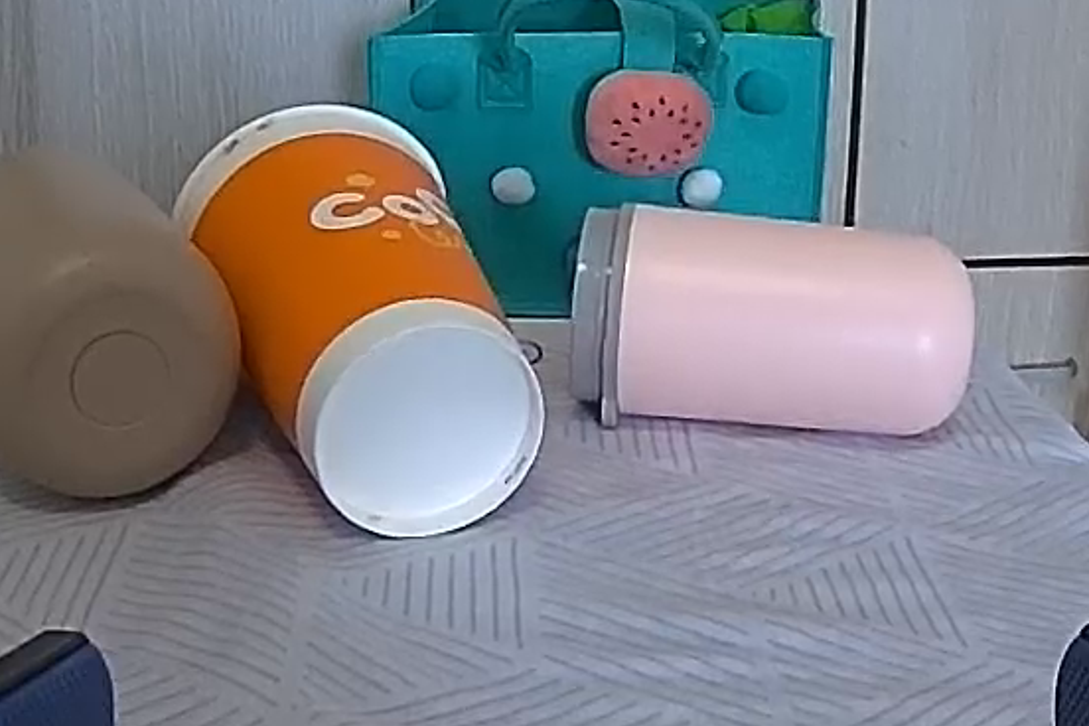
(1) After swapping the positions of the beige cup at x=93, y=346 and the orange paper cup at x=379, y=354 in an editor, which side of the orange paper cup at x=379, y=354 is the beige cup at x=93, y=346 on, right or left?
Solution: right
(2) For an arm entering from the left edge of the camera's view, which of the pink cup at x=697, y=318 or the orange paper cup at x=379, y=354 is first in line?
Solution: the orange paper cup
